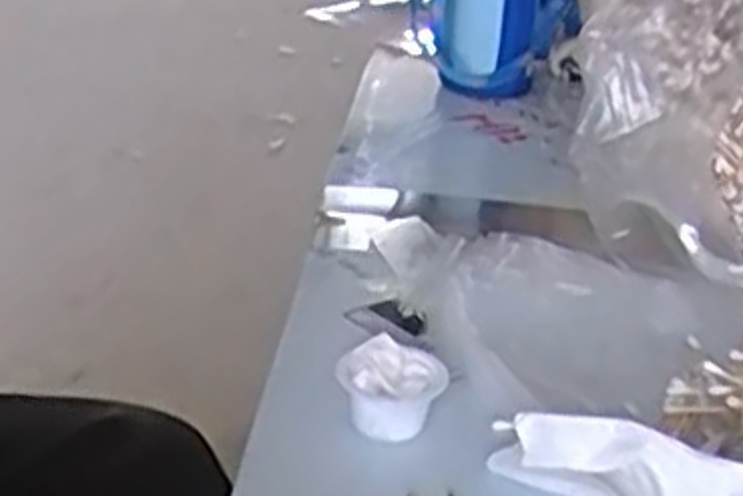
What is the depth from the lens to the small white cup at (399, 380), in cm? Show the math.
Edge pixels: (339, 358), (428, 413)
True size across the view ≈ 5.1 cm
Apparent size = sqrt((428 - 339)^2 + (413 - 358)^2) = 105 px
Focal length ≈ 1210 px
Depth = focal length * true size / apparent size = 1210 * 5.1 / 105 = 58.8 cm
